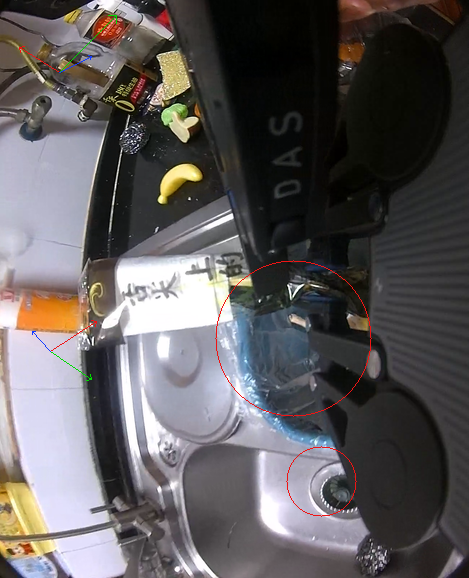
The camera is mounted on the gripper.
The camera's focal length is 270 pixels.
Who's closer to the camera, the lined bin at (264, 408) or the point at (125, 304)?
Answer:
point at (125, 304)
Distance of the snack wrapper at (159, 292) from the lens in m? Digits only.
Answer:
0.131
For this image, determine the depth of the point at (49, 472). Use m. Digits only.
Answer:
0.259
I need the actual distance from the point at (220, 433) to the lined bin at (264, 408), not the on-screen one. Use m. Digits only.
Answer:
0.066
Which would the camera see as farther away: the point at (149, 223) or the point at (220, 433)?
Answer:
point at (149, 223)
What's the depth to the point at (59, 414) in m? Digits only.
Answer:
0.306
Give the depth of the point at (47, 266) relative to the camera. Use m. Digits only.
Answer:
0.340
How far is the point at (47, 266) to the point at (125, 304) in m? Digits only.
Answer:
0.312
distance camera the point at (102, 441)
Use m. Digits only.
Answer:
0.333
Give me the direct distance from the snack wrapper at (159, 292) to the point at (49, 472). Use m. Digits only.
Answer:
0.389
